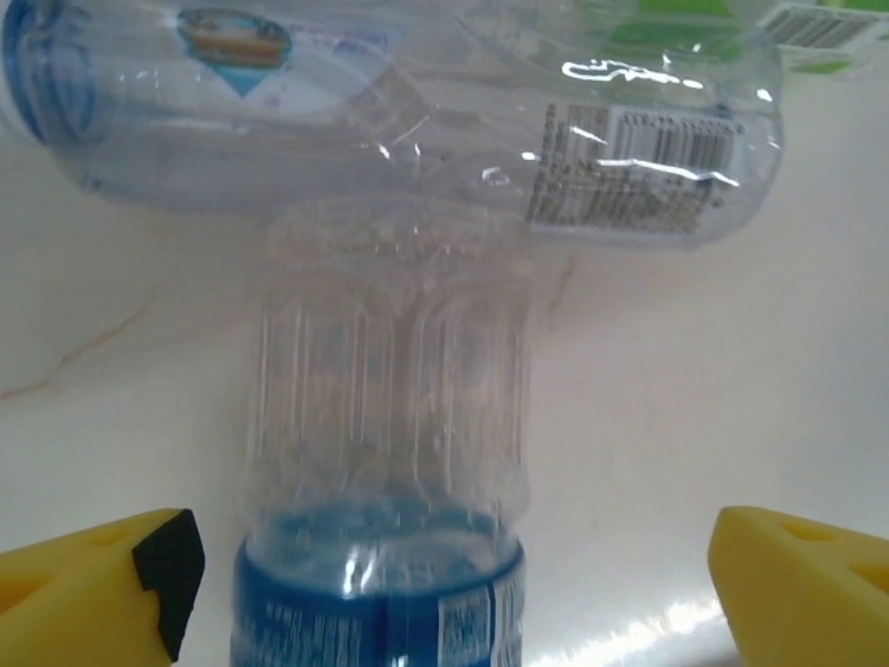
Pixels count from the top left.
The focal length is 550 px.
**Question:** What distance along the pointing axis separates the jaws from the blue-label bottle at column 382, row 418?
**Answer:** Looks like 6.2 centimetres.

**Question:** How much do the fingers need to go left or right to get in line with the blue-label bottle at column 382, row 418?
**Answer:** I'd say 2.0 centimetres left.

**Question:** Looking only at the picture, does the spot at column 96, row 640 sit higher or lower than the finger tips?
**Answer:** The spot at column 96, row 640 is lower in the picture.

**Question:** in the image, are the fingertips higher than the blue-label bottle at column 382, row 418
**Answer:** No.

